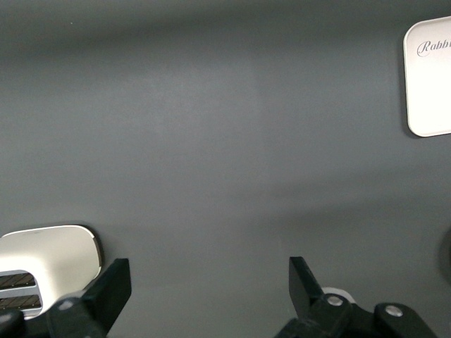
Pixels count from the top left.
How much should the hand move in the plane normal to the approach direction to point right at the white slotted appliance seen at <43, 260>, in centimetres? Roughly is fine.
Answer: Aligning the claw with the white slotted appliance seen at <43, 260> in gripper coordinates takes 30 cm left and 11 cm down.
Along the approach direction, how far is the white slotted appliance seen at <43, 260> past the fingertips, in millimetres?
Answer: The white slotted appliance seen at <43, 260> is 285 mm ahead.
